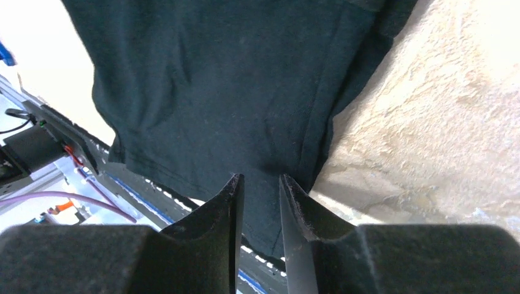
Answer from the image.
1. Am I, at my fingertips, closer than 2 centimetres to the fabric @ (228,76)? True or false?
False
